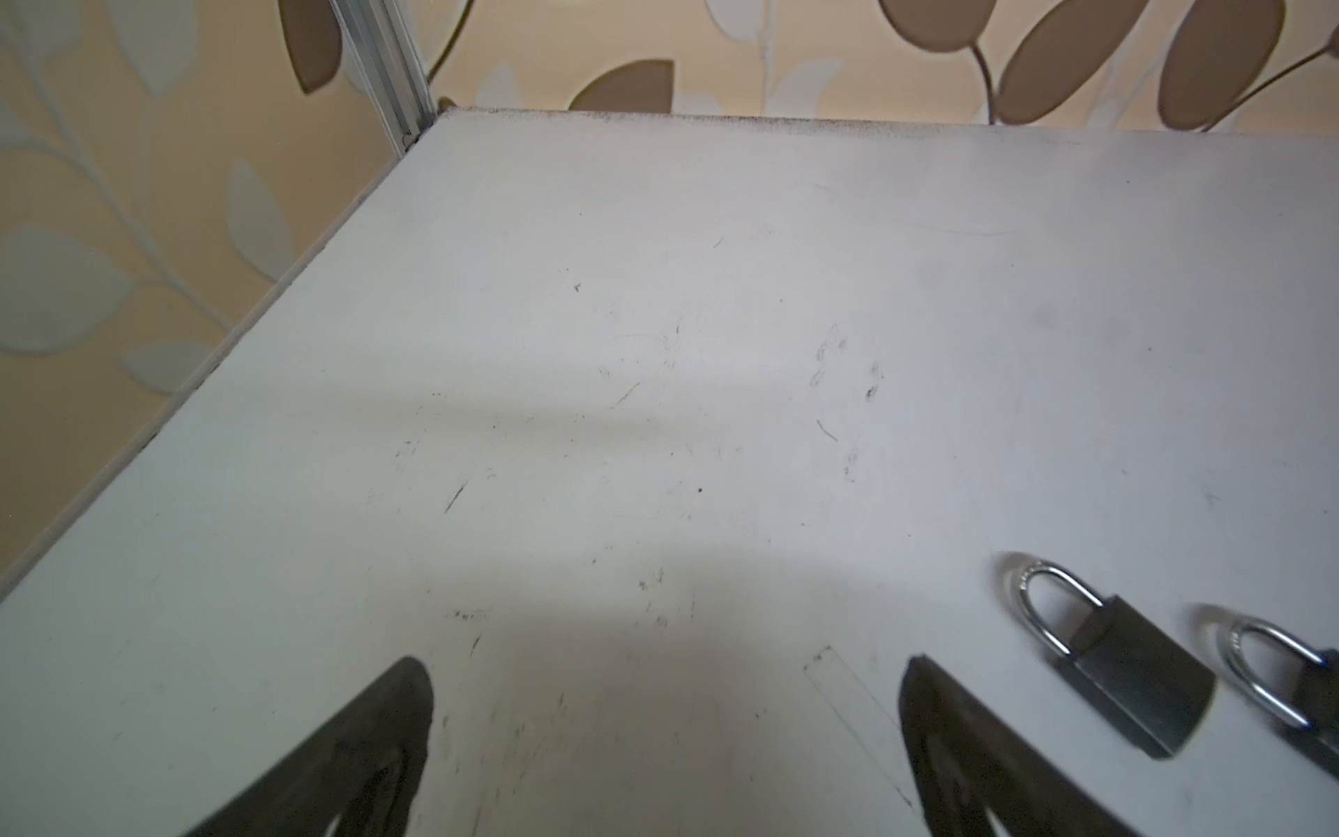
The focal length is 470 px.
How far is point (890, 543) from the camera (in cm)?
17.1
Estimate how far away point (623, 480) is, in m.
0.189
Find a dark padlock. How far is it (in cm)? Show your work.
Pixel: (1123, 664)
Opposite edges: (1077, 690), (1138, 613)
Size in the image = √((1138 − 1077)² + (690 − 613)²) = 98 px
Real size ≈ 3.1 cm
Distance = focal length × real size / size in the image = 470 × 3.1 / 98 = 14.9 cm
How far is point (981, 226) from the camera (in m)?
0.289
